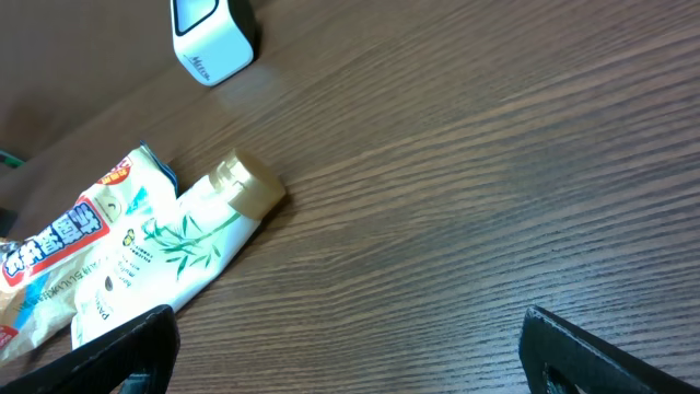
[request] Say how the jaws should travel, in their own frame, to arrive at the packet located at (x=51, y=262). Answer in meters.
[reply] 0.252 m left / 0.104 m down / 0.174 m forward
